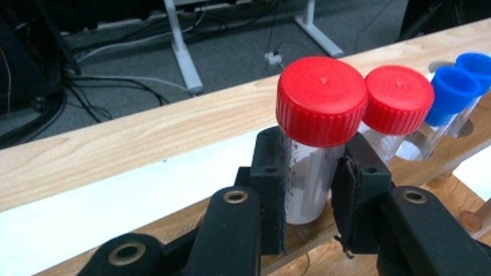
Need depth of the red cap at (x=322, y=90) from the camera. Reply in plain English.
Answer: The distance between the lens and the red cap at (x=322, y=90) is 0.062 m.
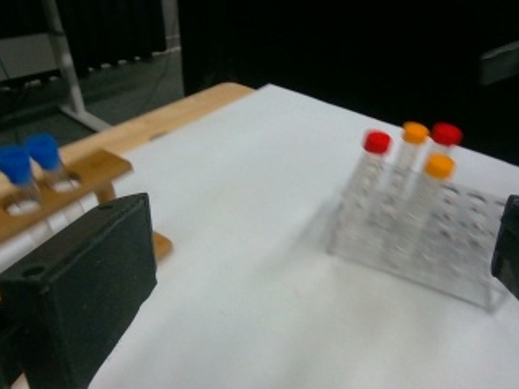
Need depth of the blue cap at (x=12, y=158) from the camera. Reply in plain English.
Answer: The distance between the lens and the blue cap at (x=12, y=158) is 0.207 m.
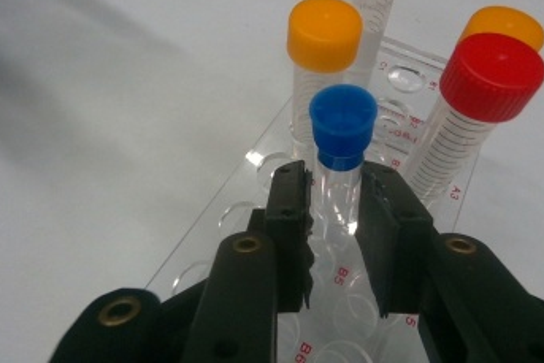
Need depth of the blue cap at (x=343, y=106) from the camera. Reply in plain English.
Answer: The distance between the lens and the blue cap at (x=343, y=106) is 0.068 m.
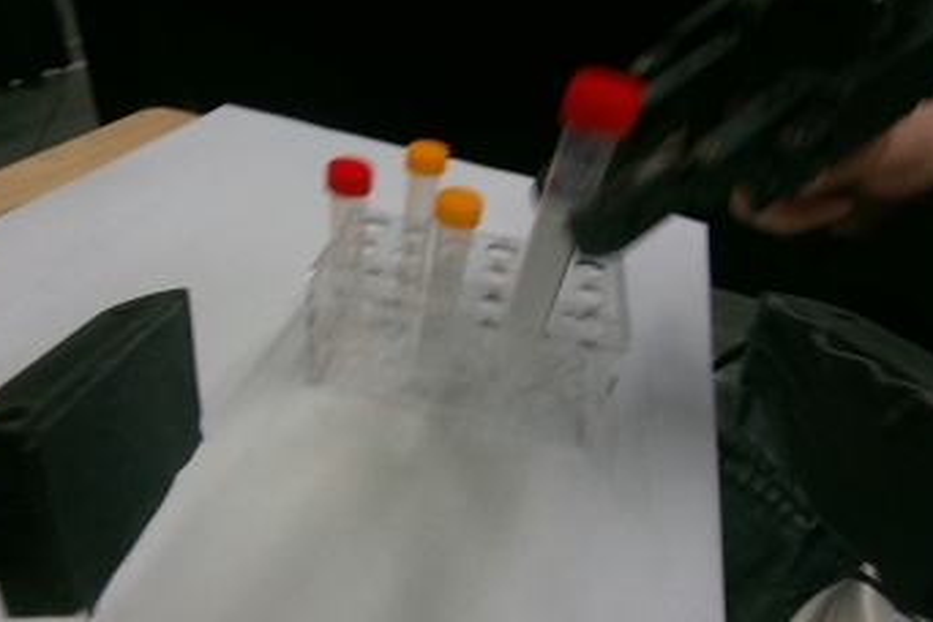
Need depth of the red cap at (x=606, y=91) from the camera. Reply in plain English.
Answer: The distance between the lens and the red cap at (x=606, y=91) is 0.169 m.
